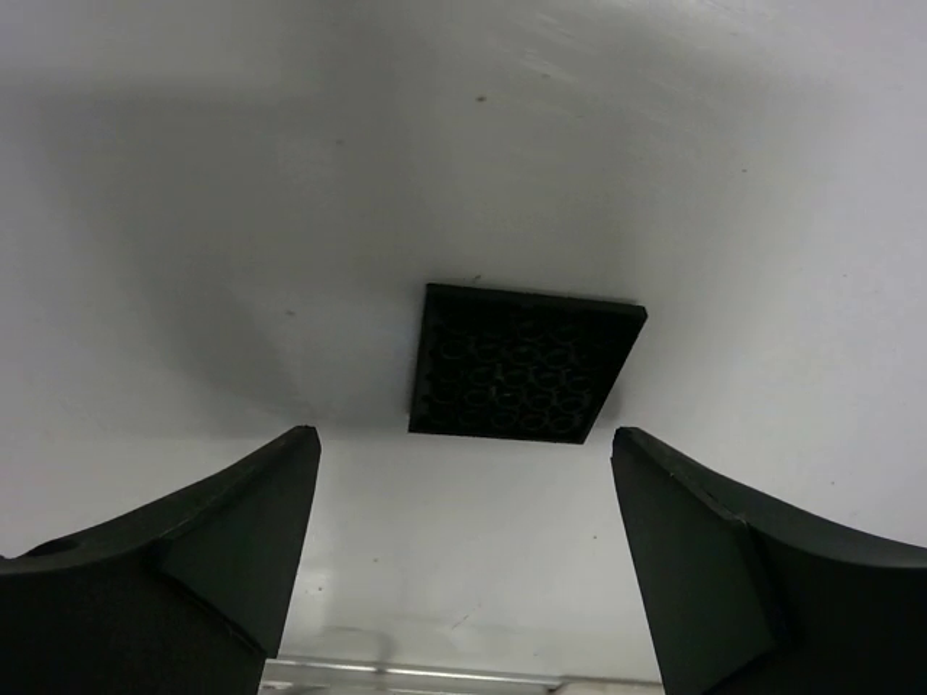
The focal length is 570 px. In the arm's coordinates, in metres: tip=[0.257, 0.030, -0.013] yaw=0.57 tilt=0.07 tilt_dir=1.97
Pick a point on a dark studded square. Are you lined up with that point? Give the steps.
Dark studded square: at (516, 365)
Spot straight below the gripper: (463, 434)
Error right in the picture ≈ 0.013 m
Error up in the picture ≈ 0.025 m
Picture right, in the arm's axes = (cos(yaw), sin(yaw)) = (cos(0.57), sin(0.57)) = (0.842, 0.540)
Picture up, in the arm's axes = (-sin(yaw), cos(yaw)) = (-0.540, 0.842)
Move = error right × picture right + error up × picture up = 0.013 × (0.842, 0.540) + 0.025 × (-0.540, 0.842) = (-0.003, 0.028) m
New position = tip + move = (0.257, 0.030) + (-0.003, 0.028) = (0.254, 0.058) m
Distance to move = √((-0.003)² + 0.028²) = 0.028 m
Lined up (within 0.02 m)? 0.028 ≥ 0.02, so no
